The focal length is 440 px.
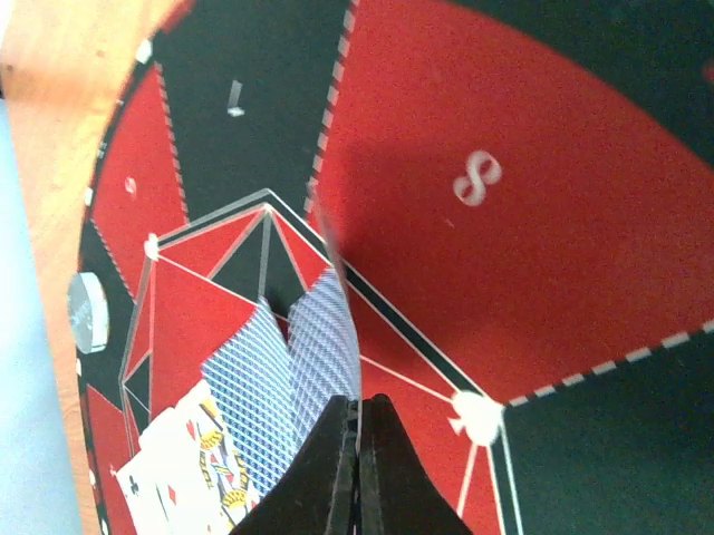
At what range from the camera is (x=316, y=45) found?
0.149 m

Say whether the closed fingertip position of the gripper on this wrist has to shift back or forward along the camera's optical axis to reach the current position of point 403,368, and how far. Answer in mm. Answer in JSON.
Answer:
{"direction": "forward", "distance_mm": 40}

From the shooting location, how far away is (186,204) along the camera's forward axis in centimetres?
21.7

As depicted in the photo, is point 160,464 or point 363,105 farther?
point 160,464

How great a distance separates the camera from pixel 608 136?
93 mm

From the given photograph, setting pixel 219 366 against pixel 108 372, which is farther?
pixel 108 372

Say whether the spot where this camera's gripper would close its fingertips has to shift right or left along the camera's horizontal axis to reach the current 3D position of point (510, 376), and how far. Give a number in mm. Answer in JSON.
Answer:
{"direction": "right", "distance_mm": 38}

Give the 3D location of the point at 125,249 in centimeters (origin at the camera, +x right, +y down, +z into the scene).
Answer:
(-14.7, -1.0, 27.5)

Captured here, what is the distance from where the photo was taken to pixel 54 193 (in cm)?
37.9

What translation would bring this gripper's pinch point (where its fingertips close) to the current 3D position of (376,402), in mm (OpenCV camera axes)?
(2, -5, -9)

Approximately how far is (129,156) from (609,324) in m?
0.264

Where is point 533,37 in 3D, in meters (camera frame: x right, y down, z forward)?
(0.042, -0.054, 0.102)

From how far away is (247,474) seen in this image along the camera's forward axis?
7.86 inches

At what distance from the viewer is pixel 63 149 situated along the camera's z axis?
1.152ft

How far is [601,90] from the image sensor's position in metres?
0.093

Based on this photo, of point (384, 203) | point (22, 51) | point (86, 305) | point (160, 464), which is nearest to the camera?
point (384, 203)

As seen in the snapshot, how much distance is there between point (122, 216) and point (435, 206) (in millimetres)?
228

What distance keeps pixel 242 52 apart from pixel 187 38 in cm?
4.8

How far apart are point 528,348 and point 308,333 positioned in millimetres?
78

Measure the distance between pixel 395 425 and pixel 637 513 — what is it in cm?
6.4

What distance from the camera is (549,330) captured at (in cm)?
10.5

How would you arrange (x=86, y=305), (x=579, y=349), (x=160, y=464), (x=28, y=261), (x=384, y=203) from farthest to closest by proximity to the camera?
(x=28, y=261) > (x=86, y=305) > (x=160, y=464) > (x=384, y=203) > (x=579, y=349)

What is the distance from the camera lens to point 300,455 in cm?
6.6

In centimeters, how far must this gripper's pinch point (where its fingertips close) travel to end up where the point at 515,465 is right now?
4.8

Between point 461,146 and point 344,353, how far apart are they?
0.244 feet

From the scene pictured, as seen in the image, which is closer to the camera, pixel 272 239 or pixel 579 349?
pixel 579 349

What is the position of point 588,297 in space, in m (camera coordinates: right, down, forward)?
(0.053, 0.007, 0.098)
